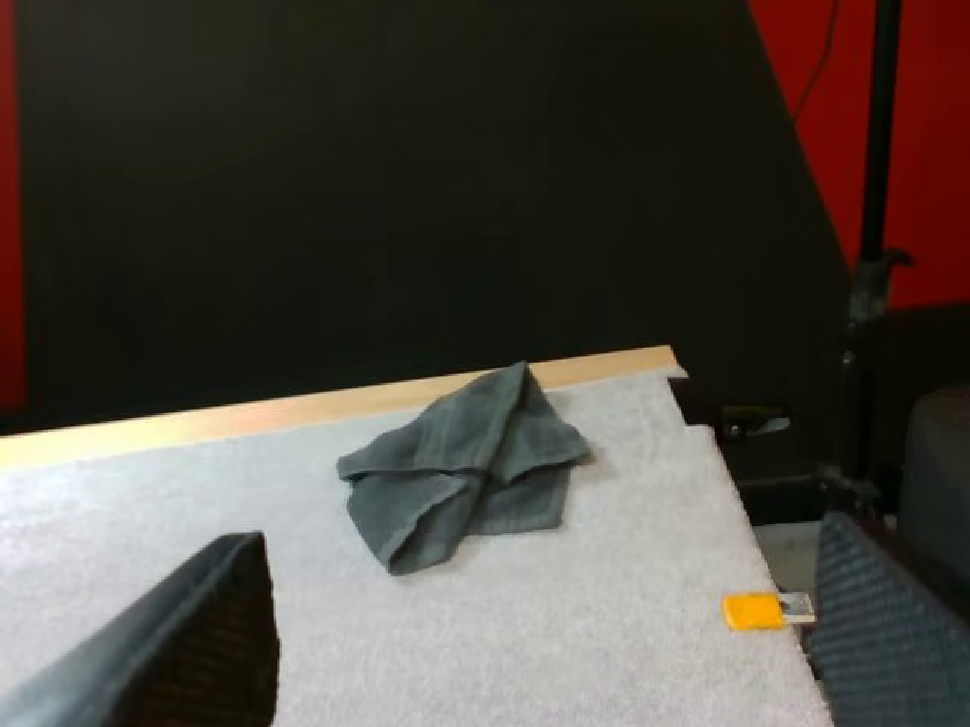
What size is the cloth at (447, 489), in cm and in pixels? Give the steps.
True span: about 19.2 cm
Edge pixels: (361, 536), (568, 425)
Span in pixels = sqrt((568 - 361)^2 + (536 - 425)^2) = 235 px
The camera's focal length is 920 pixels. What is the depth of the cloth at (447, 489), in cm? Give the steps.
Depth = focal length * true span / span in pixels = 920 * 19.2 / 235 = 75.2 cm
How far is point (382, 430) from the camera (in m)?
0.813
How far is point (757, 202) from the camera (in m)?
1.333
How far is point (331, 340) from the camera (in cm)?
140.3
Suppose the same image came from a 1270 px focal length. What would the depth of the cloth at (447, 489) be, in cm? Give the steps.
Depth = focal length * true span / span in pixels = 1270 * 19.2 / 235 = 103.8 cm
